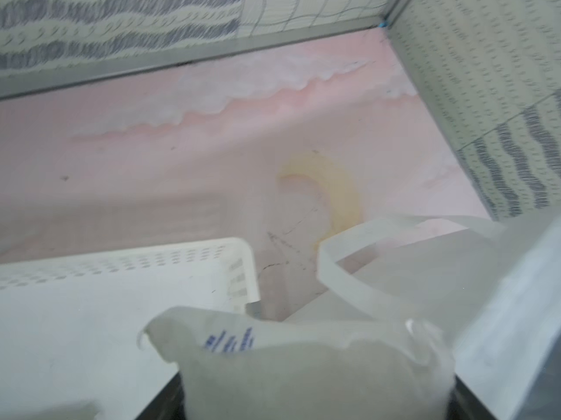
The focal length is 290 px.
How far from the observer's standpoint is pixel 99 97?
41.4 centimetres

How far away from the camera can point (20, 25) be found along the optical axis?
34.1cm

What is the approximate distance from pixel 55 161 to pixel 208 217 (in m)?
0.181

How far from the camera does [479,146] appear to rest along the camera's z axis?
61.8 centimetres

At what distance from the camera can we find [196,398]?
0.247 feet

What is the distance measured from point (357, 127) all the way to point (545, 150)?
0.365 meters

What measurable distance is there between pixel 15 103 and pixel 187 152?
19.3cm

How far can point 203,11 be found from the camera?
425mm

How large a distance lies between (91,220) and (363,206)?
0.380 m

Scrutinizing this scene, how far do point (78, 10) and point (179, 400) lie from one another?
1.385 ft

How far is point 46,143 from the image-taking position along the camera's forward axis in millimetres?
377

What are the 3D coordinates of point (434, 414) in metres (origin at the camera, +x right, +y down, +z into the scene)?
(0.039, 0.049, 0.070)

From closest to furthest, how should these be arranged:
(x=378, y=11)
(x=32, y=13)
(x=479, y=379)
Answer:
(x=479, y=379) < (x=32, y=13) < (x=378, y=11)

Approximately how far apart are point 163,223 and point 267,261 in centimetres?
14.0

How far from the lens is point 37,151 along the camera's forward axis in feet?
1.220

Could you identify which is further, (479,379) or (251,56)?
(251,56)

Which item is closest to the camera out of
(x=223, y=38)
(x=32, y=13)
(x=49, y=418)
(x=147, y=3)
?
(x=49, y=418)

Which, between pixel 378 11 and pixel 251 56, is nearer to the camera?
pixel 251 56

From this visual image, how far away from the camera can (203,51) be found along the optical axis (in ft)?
1.595

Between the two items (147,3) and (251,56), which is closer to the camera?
(147,3)

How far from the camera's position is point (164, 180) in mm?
404

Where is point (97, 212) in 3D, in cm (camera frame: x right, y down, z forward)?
(-21.2, 0.3, 36.9)

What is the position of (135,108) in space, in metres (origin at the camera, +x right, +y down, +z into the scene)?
(-0.194, -0.130, 0.423)
